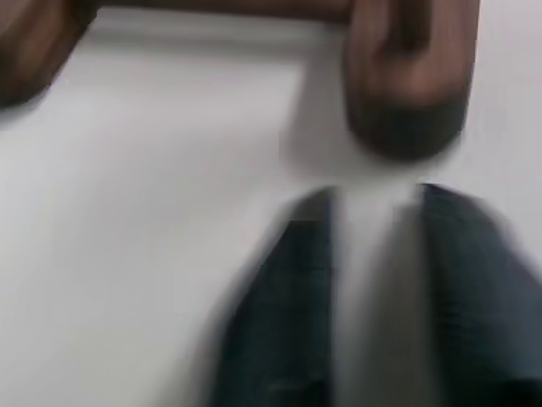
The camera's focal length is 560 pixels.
> How far away does point <3, 33> sit from the point where this was shot? Report lengths in centimeters. Round it.
12 cm
> From the camera's viewpoint, is point <408, 13> closer in than point <43, 40>? (Y/N)
Y
> Give the depth of point <389, 110> relative to the camera. Report lengths in centimeters. Round it.
10 cm
> Guess how far point <502, 118> is from the lens. Report lengths in centimeters. Round it.
11 cm
